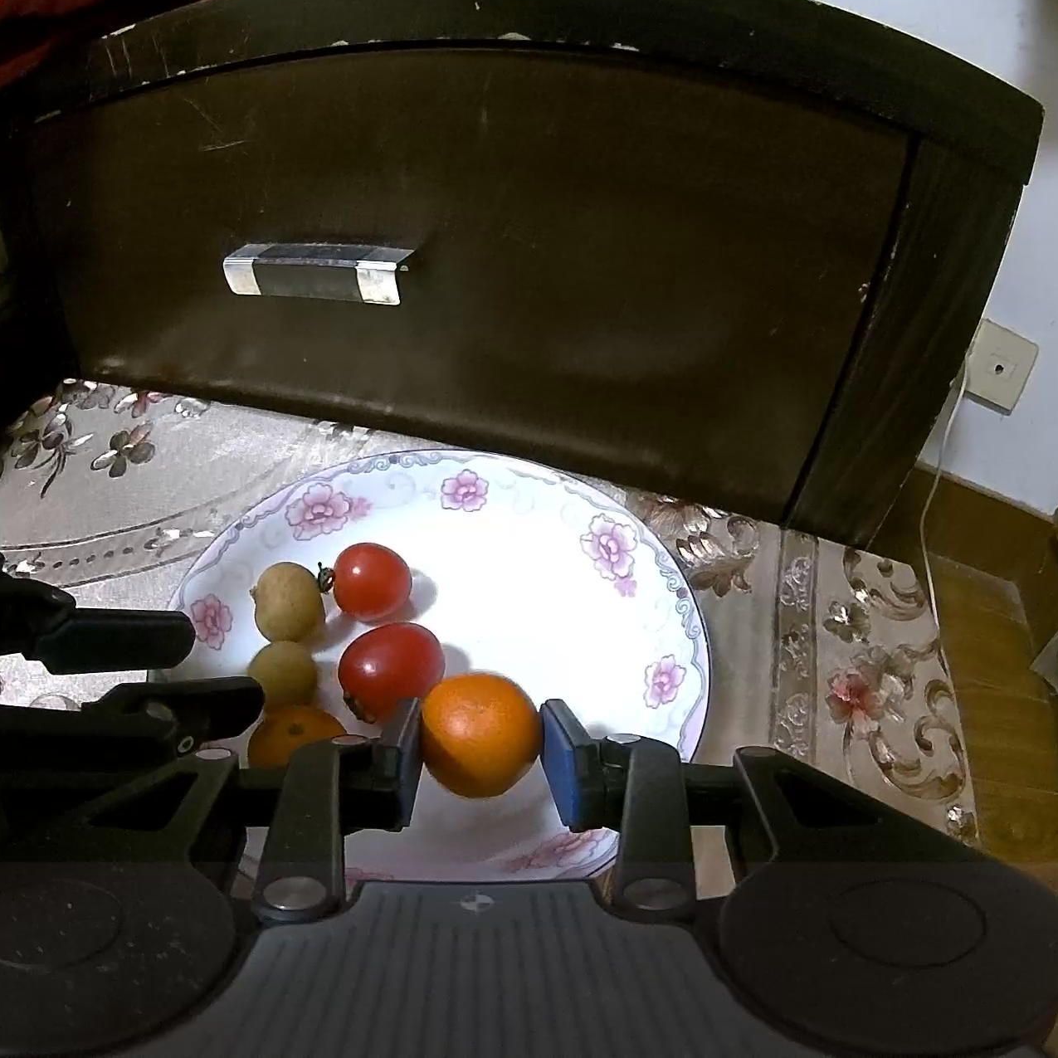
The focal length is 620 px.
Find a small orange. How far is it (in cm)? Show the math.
Pixel: (478, 723)
Edge pixels: (481, 673), (481, 797)
Size in pixels = 797 - 673 = 124 px
Physical size ≈ 2.7 cm
Depth = focal length × physical size / size in pixels = 620 × 2.7 / 124 = 13.5 cm
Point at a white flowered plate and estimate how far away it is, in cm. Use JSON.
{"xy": [538, 583], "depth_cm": 23.2}
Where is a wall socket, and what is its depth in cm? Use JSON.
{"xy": [990, 370], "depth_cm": 46.4}
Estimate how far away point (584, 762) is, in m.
0.099
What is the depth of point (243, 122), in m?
0.202
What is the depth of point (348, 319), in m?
0.266
